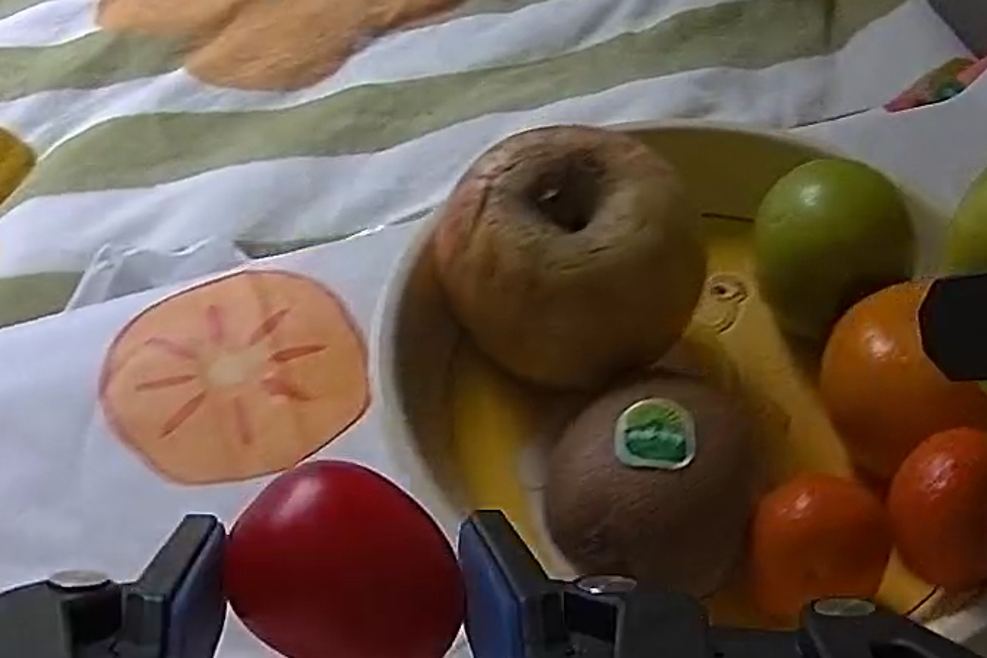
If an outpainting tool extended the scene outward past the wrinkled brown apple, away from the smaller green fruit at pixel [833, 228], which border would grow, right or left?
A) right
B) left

B

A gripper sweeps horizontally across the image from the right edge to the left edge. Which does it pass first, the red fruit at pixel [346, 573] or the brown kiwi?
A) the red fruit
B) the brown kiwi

B

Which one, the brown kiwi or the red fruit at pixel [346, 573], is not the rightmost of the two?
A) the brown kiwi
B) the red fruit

B

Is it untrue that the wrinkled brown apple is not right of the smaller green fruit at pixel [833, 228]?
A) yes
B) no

B

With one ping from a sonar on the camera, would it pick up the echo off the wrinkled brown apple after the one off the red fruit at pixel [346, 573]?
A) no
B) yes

B

